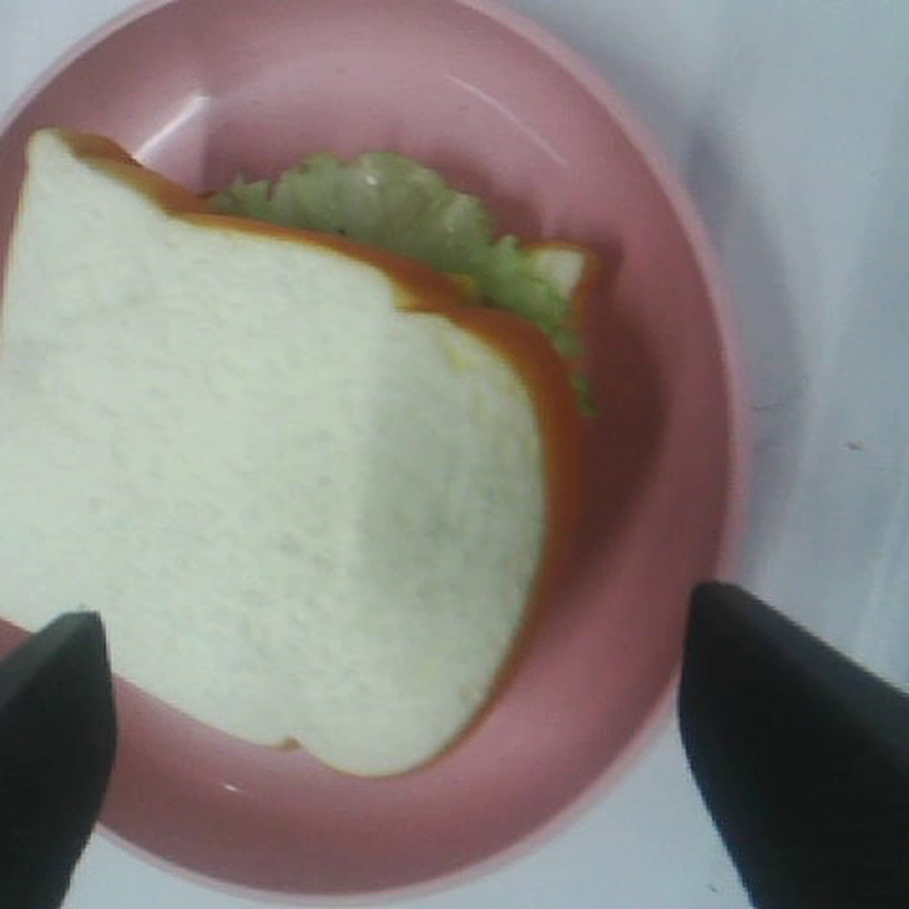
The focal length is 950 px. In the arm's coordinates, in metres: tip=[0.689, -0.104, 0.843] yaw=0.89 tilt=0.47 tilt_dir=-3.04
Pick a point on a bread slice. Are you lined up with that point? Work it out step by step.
Bread slice: at (258, 445)
Where the gripper would land: (472, 585)
Error right in the image ≈ -0.040 m
Error up in the image ≈ 0.024 m
Image right, in the arm's axes = (cos(yaw), sin(yaw)) = (cos(0.89), sin(0.89)) = (0.629, 0.777)
Image up, in the arm's axes = (-sin(yaw), cos(yaw)) = (-0.777, 0.629)
Move = error right × image right + error up × image up = -0.040 × (0.629, 0.777) + 0.024 × (-0.777, 0.629) = (-0.044, -0.016) m
Goal = tip + move = (0.689, -0.104) + (-0.044, -0.016) = (0.645, -0.120) m
Distance to move = √((-0.044)² + (-0.016)²) = 0.047 m
Lined up (within 0.02 m)? 0.047 ≥ 0.02, so no
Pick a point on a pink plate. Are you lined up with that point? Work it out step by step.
Pink plate: at (216, 89)
Where the gripper would land: (472, 585)
Error right in the image ≈ -0.073 m
Error up in the image ≈ 0.106 m
Image right, in the arm's axes = (cos(yaw), sin(yaw)) = (cos(0.89), sin(0.89)) = (0.629, 0.777)
Image up, in the arm's axes = (-sin(yaw), cos(yaw)) = (-0.777, 0.629)
Move = error right × image right + error up × image up = -0.073 × (0.629, 0.777) + 0.106 × (-0.777, 0.629) = (-0.128, 0.010) m
Goal = tip + move = (0.689, -0.104) + (-0.128, 0.010) = (0.561, -0.094) m
Distance to move = √((-0.128)² + 0.010²) = 0.128 m
Lined up (within 0.02 m)? 0.128 ≥ 0.02, so no
